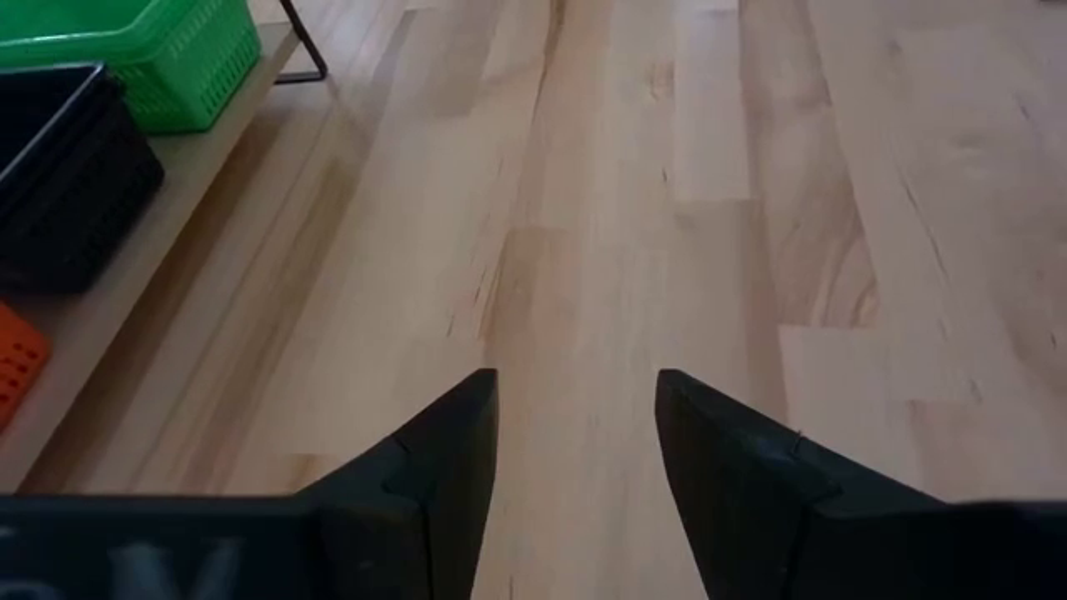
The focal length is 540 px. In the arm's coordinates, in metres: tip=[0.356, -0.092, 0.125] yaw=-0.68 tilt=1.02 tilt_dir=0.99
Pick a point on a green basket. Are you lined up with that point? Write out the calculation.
Green basket: at (175, 47)
Where the gripper would land, going straight down: (615, 558)
Error right in the picture ~ -0.230 m
Error up in the picture ~ 0.261 m
Picture right, in the arm's axes = (cos(yaw), sin(yaw)) = (cos(-0.68), sin(-0.68)) = (0.778, -0.629)
Picture up, in the arm's axes = (-sin(yaw), cos(yaw)) = (0.629, 0.778)
Move = error right * picture right + error up * picture up = -0.230 * (0.778, -0.629) + 0.261 * (0.629, 0.778) = (-0.015, 0.348) m
New position = tip + move = (0.356, -0.092) + (-0.015, 0.348) = (0.341, 0.256) m
Length of the move = sqrt((-0.015)**2 + 0.348**2) = 0.348 m
Lined up (within 0.02 m)? 0.348 >= 0.02, so no
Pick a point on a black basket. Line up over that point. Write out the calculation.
Black basket: at (79, 165)
Where the gripper would land, going straight down: (615, 558)
Error right in the picture ~ -0.241 m
Error up in the picture ~ 0.160 m
Picture right, in the arm's axes = (cos(yaw), sin(yaw)) = (cos(-0.68), sin(-0.68)) = (0.778, -0.629)
Picture up, in the arm's axes = (-sin(yaw), cos(yaw)) = (0.629, 0.778)
Move = error right * picture right + error up * picture up = -0.241 * (0.778, -0.629) + 0.160 * (0.629, 0.778) = (-0.087, 0.276) m
New position = tip + move = (0.356, -0.092) + (-0.087, 0.276) = (0.269, 0.184) m
Length of the move = sqrt((-0.087)**2 + 0.276**2) = 0.289 m
Lined up before moving (within 0.02 m)? 0.289 >= 0.02, so no
